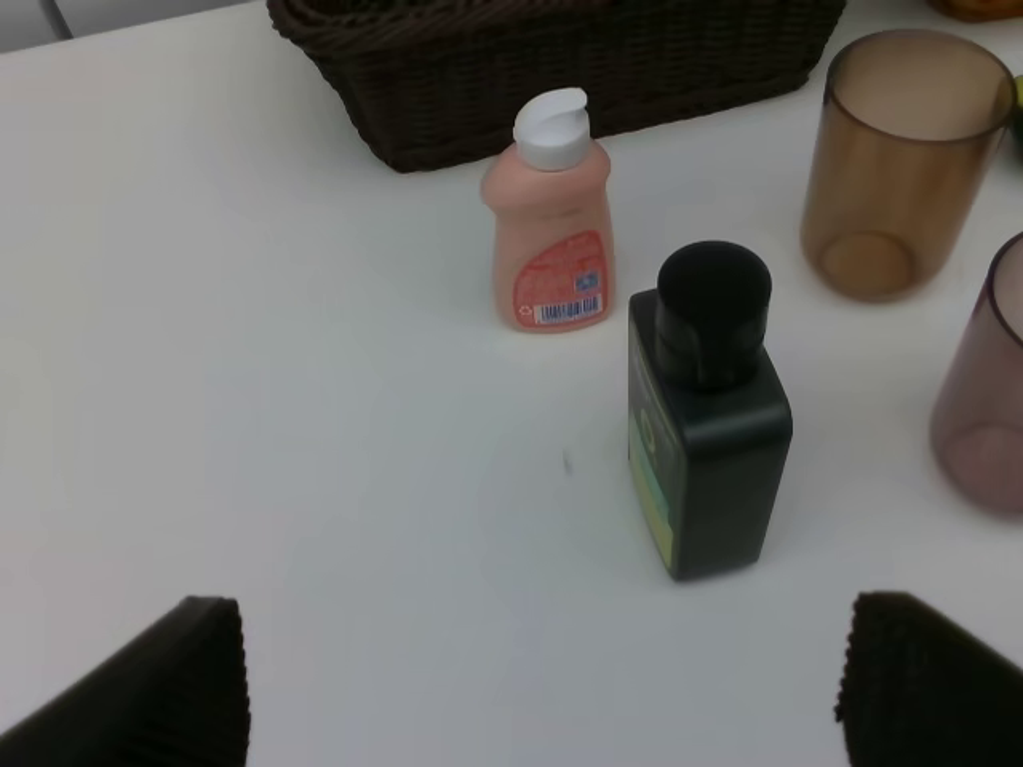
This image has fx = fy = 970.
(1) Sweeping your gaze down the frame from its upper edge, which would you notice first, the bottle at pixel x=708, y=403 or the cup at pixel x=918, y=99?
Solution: the cup
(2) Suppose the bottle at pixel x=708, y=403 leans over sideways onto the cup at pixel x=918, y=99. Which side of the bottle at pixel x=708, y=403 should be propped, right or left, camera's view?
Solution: right
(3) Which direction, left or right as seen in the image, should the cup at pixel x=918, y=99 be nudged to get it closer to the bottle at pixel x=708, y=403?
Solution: left
